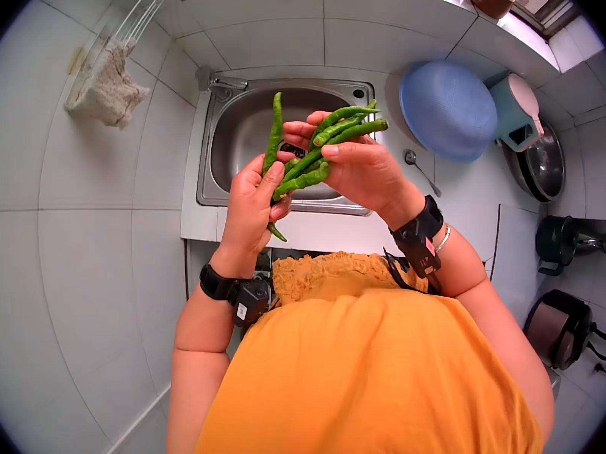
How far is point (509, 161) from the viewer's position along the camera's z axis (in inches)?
20.21

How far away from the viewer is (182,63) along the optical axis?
18.28 inches

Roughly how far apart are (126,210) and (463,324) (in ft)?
2.054

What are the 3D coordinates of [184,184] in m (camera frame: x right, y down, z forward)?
(-0.354, -0.128, 0.623)

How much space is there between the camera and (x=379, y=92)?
0.566 m

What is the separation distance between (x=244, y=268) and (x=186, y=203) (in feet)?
1.532

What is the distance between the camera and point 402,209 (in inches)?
9.82

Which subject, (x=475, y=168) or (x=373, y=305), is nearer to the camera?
(x=373, y=305)

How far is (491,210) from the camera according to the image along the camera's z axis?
54.9cm

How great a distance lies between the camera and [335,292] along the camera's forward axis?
1.098 feet

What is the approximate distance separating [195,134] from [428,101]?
0.638 metres

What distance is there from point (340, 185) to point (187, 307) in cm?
25.6

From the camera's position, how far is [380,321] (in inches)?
8.23

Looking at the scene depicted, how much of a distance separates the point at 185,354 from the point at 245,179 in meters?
0.256

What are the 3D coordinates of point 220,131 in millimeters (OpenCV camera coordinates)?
(-267, -311, 677)

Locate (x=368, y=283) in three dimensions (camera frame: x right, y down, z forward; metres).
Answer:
(0.104, 0.090, 0.350)

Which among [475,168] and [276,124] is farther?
[475,168]

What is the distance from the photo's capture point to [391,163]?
0.218 meters

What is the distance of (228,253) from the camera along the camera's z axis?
25.4cm

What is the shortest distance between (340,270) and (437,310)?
0.668 ft
